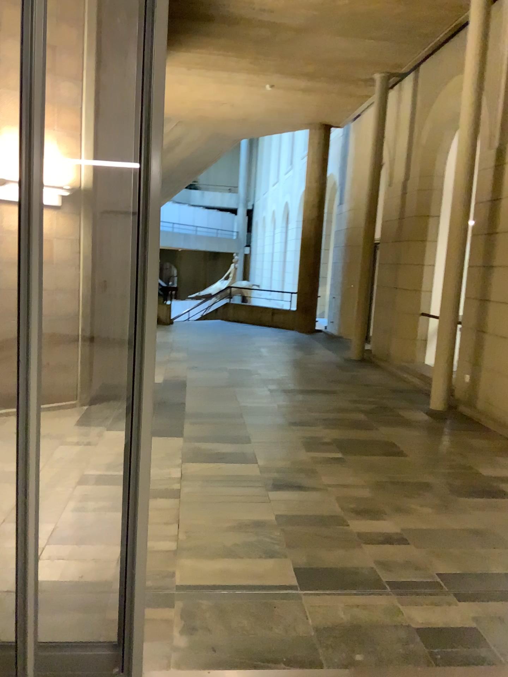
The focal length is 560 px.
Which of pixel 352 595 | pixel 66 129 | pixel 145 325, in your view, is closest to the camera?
pixel 66 129

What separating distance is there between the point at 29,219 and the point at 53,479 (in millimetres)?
739

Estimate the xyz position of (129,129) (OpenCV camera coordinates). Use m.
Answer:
(-0.40, -0.65, 1.82)

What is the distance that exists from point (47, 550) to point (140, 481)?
33cm

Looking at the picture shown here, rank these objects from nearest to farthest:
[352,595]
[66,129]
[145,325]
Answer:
[66,129] < [145,325] < [352,595]

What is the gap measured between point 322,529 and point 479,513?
3.80 feet

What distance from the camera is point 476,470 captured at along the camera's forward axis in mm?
4539

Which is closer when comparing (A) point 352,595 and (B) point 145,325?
(B) point 145,325

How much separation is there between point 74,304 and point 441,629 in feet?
6.98

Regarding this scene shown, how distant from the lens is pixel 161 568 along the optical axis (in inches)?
112

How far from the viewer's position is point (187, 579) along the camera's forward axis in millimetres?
2750

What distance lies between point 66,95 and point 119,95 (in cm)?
35

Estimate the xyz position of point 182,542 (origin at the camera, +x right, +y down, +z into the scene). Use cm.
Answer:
(-39, 117, 312)

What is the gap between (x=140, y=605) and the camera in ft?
6.22

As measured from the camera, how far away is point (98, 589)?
8.43ft

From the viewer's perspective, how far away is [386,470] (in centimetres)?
441

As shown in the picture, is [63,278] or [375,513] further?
[375,513]

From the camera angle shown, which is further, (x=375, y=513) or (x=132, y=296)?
(x=375, y=513)

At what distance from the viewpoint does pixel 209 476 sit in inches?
162

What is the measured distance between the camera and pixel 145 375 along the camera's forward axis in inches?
70.2

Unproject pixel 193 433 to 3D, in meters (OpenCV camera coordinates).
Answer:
(-0.53, 0.91, 4.99)

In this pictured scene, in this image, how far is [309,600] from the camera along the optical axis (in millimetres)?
2639

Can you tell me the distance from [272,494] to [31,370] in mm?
2657
